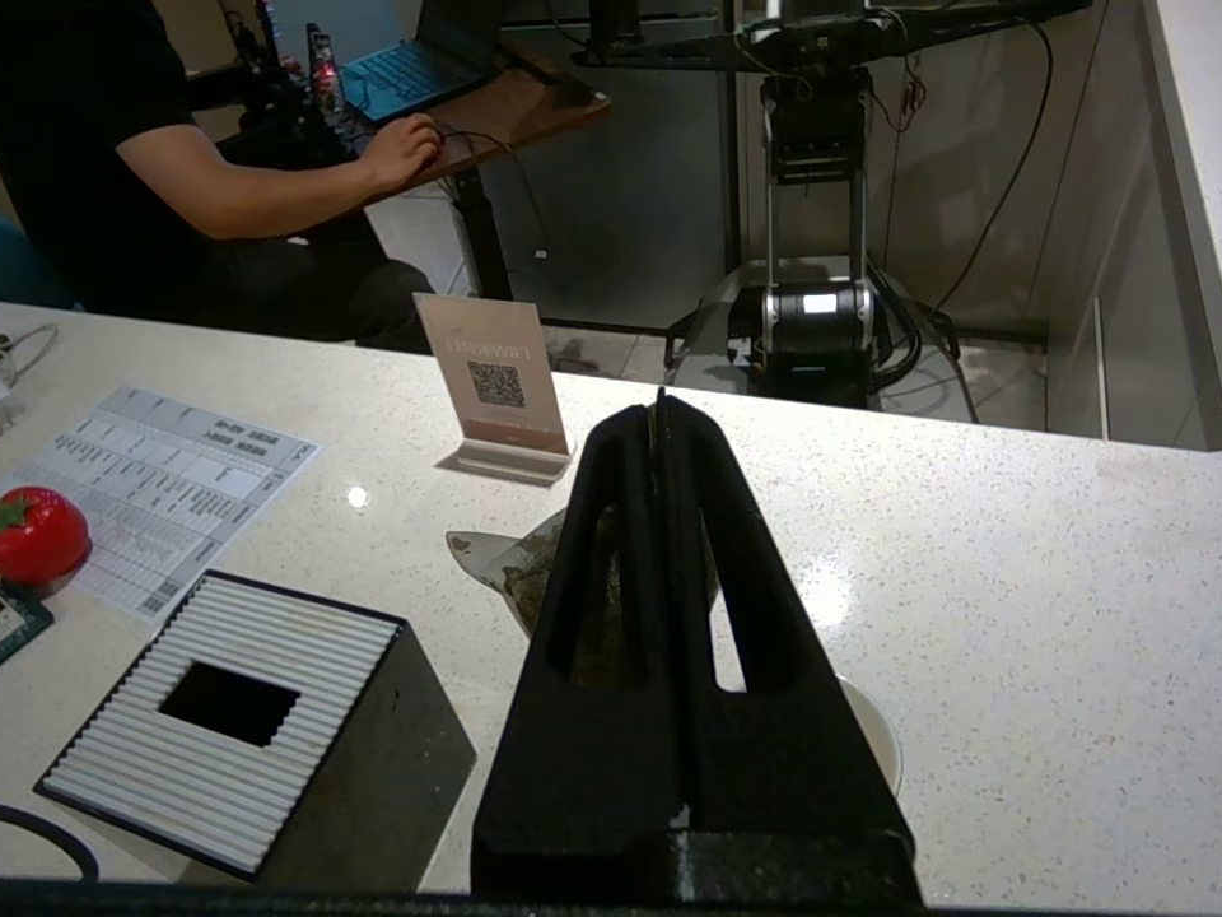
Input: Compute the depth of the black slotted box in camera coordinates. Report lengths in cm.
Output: I'd say 39.4 cm.
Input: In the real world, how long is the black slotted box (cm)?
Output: It's 19.7 cm long.
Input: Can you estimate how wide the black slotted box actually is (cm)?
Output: The black slotted box: about 13.5 cm.
